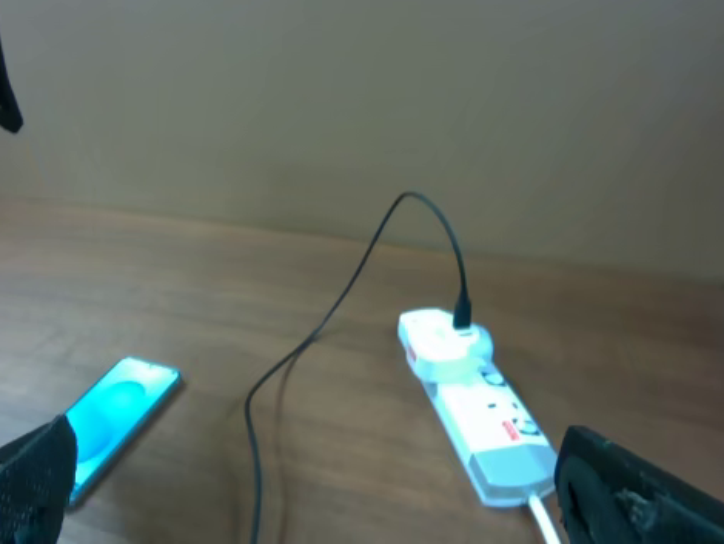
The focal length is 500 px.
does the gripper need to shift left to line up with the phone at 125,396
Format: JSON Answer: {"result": true}
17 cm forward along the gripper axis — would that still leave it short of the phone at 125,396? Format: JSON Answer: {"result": true}
